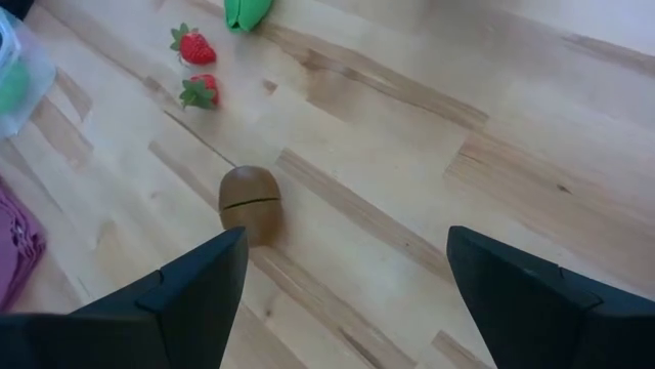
Measured from the small red strawberry located at (194,49), is the brown kiwi up or down in the camera frame?
Answer: down
Quick check: is the brown kiwi more than 1 inch wide? Answer yes or no.
Answer: yes
